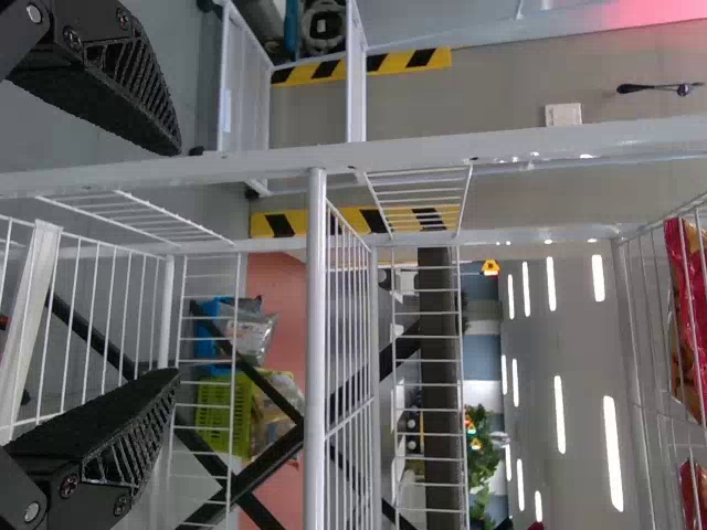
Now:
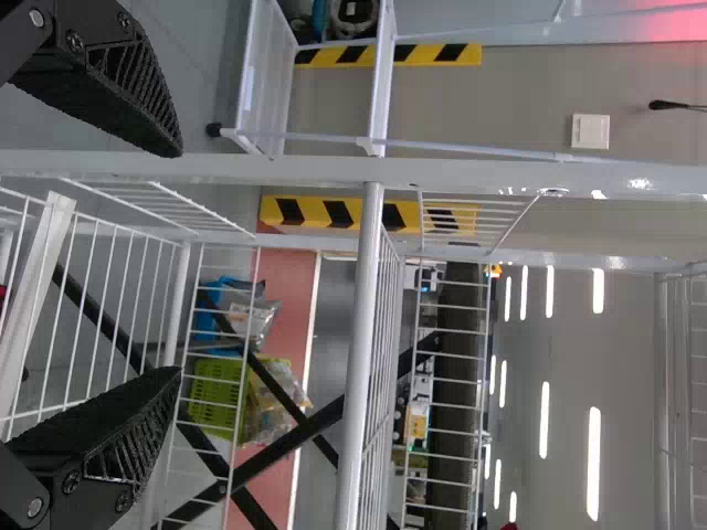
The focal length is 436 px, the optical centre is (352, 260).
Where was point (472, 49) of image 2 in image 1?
[441, 52]
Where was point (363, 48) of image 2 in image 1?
[337, 61]
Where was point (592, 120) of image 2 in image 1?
[564, 110]
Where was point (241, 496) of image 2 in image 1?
[246, 500]
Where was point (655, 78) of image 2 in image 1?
[620, 64]
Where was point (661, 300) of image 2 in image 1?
[620, 264]
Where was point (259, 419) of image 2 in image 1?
[264, 431]
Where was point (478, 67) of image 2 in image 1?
[449, 70]
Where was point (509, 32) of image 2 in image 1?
[475, 33]
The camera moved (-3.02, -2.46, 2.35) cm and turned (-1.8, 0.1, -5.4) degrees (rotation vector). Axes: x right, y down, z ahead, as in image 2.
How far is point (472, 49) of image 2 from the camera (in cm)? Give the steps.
Same point in image 1: (441, 52)
Lens distortion: small
Without the rotation = (441, 52) rotated by (1.8, -0.1, 5.4) degrees = (462, 45)
Shift in x = 462 − 472 = -10 px
Pixels from centre = 462 − 352 = 110 px
Depth = (focal length × move right − pixels from centre × move ahead) ÷ shift = (436 × (-3.02) − 110 × 2.35) ÷ (-10) = (-1316.72 − 258.5) ÷ (-10) = -1575.22 ÷ (-10) = 157.5 cm
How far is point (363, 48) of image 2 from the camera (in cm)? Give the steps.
Same point in image 1: (337, 61)
Lens distortion: small
Without the rotation = (337, 61) rotated by (1.8, -0.1, 5.4) degrees = (356, 44)
Shift in x = 356 − 363 = -7 px, too small to triangulate
Depth by eye ≈ 165.9 cm
